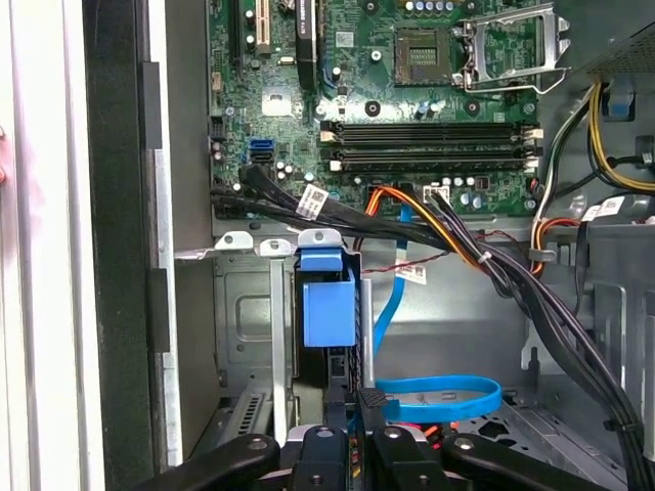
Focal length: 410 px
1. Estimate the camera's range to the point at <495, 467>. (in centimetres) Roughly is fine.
approximately 10 centimetres
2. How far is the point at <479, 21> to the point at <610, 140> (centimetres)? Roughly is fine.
approximately 14 centimetres
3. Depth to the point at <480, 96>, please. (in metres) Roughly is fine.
approximately 0.30 metres
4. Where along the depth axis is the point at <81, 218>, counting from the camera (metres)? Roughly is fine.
approximately 0.32 metres
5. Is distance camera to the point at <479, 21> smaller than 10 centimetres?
no
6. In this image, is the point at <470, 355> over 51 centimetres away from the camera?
no
